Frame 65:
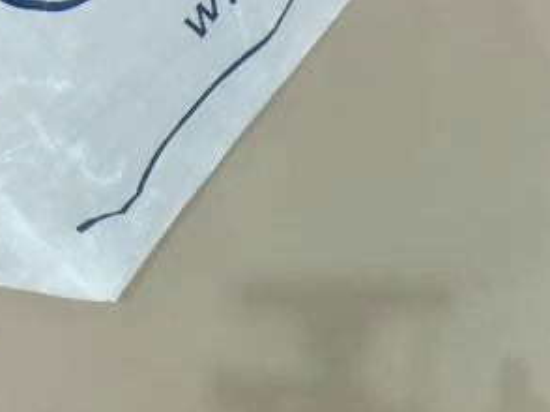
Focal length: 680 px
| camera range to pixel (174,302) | 26.5 cm |
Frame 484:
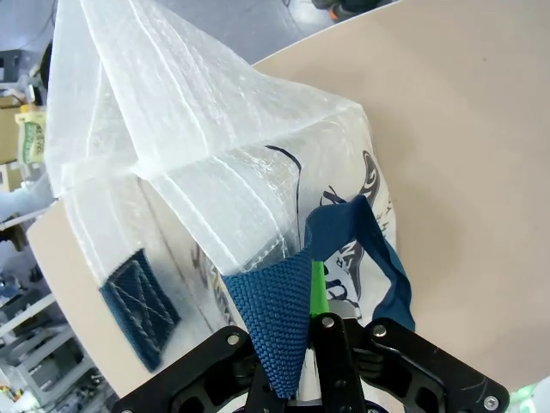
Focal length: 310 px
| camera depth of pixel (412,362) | 8.1 cm |
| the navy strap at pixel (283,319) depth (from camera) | 9.1 cm |
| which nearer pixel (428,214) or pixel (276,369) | pixel (276,369) |
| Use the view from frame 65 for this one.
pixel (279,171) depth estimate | 27.5 cm |
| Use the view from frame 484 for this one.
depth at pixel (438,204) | 32.3 cm |
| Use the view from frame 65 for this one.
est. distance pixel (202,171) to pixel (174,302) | 5.2 cm |
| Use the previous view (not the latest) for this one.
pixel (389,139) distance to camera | 27.2 cm |
